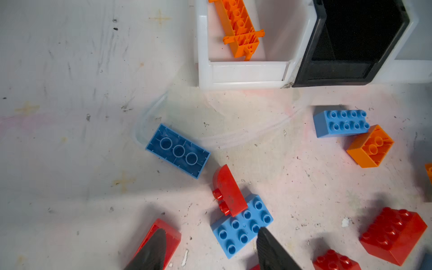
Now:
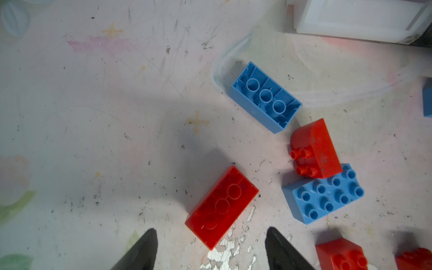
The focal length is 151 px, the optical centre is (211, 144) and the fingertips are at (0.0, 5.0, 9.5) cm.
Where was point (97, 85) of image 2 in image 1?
[14, 165]
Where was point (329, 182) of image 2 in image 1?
[243, 215]
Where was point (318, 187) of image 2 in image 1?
[233, 223]
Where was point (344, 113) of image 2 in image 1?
[255, 147]
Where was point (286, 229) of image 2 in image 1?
[218, 264]
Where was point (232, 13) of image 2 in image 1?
[148, 75]
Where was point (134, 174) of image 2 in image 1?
[62, 248]
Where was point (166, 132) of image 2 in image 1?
[93, 198]
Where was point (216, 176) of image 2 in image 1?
[147, 230]
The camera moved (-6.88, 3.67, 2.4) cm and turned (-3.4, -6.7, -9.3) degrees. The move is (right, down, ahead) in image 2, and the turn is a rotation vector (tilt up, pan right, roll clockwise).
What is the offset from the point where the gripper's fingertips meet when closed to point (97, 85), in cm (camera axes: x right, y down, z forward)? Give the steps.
In image 1: (14, 165)
Lens distortion: small, but non-square pixels can throw off triangulation
Estimated depth ≈ 16.0 cm
Right of the camera ≈ -12.0 cm
Down from the camera ≈ -5.9 cm
From the fingertips = (right, down, depth) − fingertips = (-12.0, -5.9, 16.0) − (0.0, 5.0, 9.5) = (-12.0, -10.9, 6.5) cm
Between the fingers? no
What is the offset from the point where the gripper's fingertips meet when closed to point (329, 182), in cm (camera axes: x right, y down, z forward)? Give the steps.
In image 1: (243, 215)
Lens distortion: small
Corrected for the turn = (243, 215) rotated by (3.4, 6.7, 9.3) degrees = (249, 212)
Shift in x = 249 − 329 = -80 px
Pixels from centre = 249 − 211 = 38 px
Depth = (focal length × move right − pixels from centre × move ahead) / shift = (151 × (-6.88) − 38 × 2.4) / (-80) = (-1038.88 − 91.2) / (-80) = -1130.08 / (-80) = 14.1 cm
Right of the camera ≈ 11.1 cm
Down from the camera ≈ 3.3 cm
From the fingertips = (right, down, depth) − fingertips = (11.1, 3.3, 14.1) − (0.0, 5.0, 9.5) = (11.1, -1.7, 4.6) cm
Between the fingers? no
